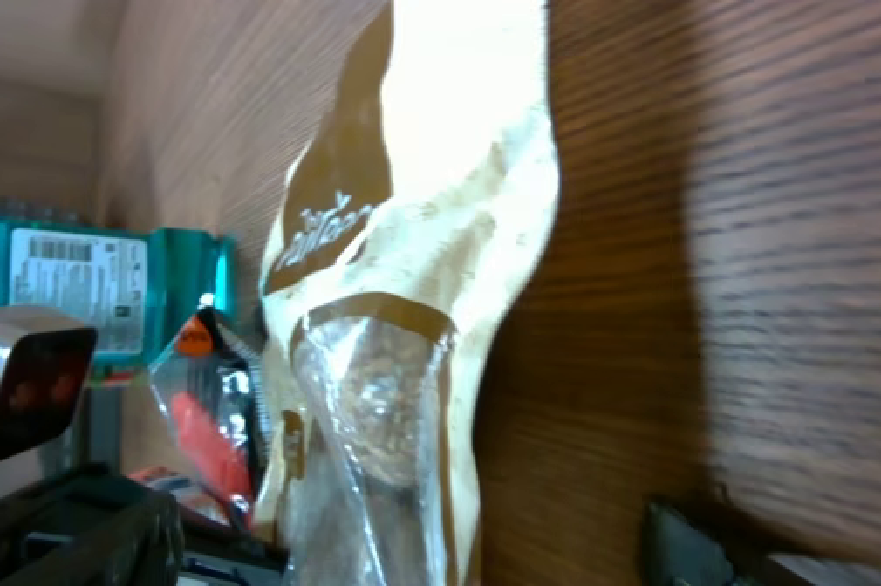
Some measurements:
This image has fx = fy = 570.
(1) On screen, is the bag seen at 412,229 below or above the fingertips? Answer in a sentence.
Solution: In the photo, the bag seen at 412,229 is above the fingertips.
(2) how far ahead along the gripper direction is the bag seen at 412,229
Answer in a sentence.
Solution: Moving straight along its axis, the tool tip reaches the level of the bag seen at 412,229 after 0.04m.
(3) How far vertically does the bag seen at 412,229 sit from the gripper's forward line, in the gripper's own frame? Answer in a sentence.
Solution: The TCP, moving up or down in the tool frame to center on the bag seen at 412,229, needs to go 0.04m up.
